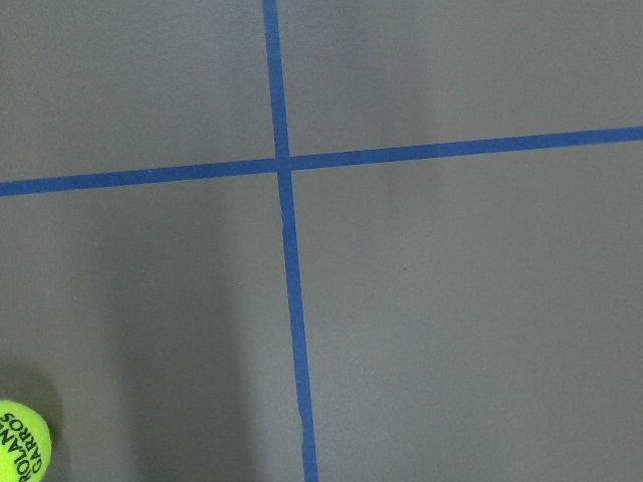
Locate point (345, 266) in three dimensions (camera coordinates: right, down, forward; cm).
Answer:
(1.7, 2.0, 33.8)

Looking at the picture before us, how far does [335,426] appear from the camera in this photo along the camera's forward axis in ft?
1.119

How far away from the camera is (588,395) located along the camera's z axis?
0.347 m

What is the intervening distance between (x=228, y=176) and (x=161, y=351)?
136mm

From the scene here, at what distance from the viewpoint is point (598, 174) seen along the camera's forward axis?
34.2 centimetres

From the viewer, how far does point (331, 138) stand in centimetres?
33.5

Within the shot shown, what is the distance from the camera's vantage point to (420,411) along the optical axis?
343 mm

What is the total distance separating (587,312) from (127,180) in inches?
13.83

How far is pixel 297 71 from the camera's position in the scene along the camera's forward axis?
1.094 ft

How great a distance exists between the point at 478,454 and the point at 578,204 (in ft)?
0.657

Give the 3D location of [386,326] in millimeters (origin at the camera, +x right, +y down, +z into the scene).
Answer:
(47, 64, 341)

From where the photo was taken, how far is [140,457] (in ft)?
1.107

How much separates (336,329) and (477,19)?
24.9 cm

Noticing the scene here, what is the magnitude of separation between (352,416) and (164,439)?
5.44 inches

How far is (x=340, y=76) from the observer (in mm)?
334

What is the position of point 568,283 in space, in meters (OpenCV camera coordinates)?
(0.183, 0.033, 0.344)

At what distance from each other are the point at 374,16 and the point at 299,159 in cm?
11.6

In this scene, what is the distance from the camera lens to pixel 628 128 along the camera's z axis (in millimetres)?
342
